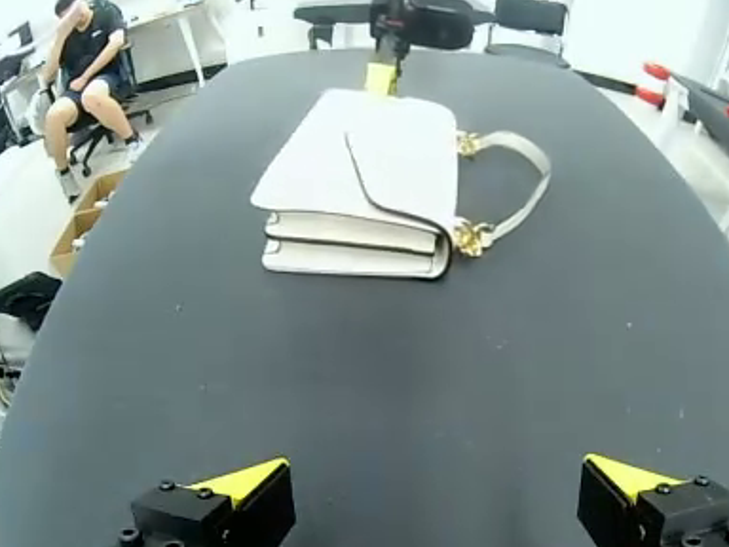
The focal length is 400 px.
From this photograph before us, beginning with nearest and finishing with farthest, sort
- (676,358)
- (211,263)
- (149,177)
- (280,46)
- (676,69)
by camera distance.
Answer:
1. (676,358)
2. (211,263)
3. (149,177)
4. (280,46)
5. (676,69)

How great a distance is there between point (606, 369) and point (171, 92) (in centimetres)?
347.5

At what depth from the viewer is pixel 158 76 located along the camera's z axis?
9.166 ft

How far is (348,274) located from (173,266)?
0.473 ft

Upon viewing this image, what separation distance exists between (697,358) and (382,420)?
0.237 metres

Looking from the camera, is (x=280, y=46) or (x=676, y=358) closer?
(x=676, y=358)

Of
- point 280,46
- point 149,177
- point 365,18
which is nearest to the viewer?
point 149,177

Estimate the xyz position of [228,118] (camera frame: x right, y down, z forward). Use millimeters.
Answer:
(-186, -206, 488)

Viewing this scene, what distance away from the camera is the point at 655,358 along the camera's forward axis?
22.1cm

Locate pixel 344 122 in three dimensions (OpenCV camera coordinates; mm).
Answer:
(-20, -127, 322)

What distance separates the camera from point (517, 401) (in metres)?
0.210

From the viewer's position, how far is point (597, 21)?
2.375 meters

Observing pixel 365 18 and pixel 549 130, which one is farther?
pixel 365 18

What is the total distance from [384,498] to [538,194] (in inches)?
11.65

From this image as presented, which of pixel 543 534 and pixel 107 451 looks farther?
pixel 107 451

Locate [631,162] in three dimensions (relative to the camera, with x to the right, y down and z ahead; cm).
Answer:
(32.6, -15.1, 41.1)

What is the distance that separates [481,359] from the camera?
0.755ft

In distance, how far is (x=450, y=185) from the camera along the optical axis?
0.905 ft

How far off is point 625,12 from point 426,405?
11.840 ft

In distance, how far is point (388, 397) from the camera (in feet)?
0.712

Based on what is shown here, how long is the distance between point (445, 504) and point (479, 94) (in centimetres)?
53.2

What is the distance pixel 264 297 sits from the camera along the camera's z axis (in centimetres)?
27.2

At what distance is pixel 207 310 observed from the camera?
0.873 ft
